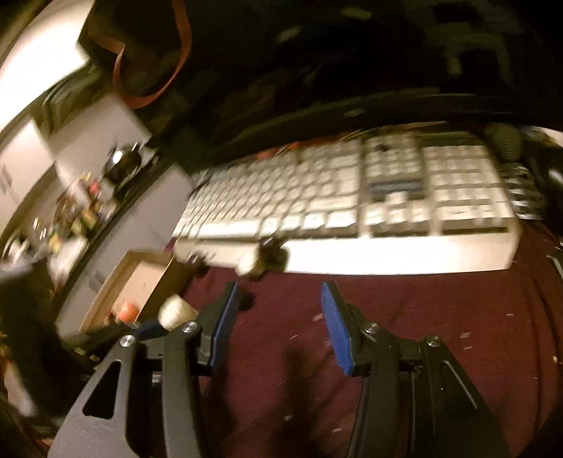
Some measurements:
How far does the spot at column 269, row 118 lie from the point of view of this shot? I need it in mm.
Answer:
260 mm
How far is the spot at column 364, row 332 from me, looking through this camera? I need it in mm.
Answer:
74 mm
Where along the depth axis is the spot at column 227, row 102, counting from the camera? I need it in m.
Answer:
0.254 m
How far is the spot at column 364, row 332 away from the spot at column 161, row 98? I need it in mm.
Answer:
392 mm
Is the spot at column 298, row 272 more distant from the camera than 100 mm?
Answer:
yes
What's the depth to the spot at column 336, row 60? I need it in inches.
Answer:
6.7 in
